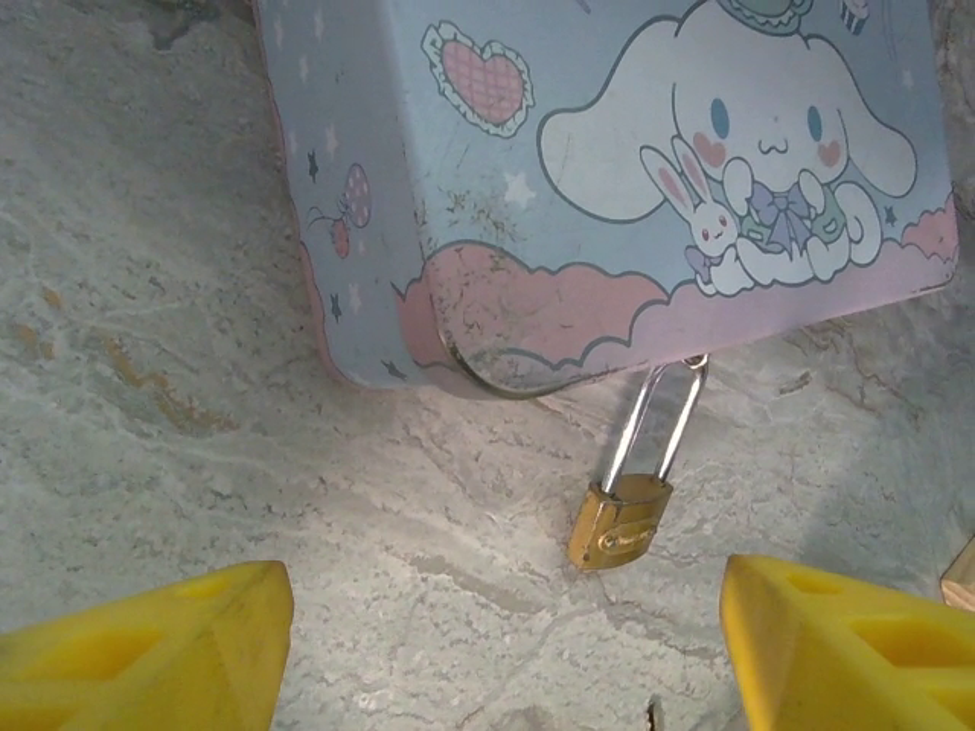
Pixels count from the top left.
Operator: Looking at this frame, how far are the fingertips from the padlock? Give it in cm. Tell me briefly.
Robot: Close to 8.8 centimetres.
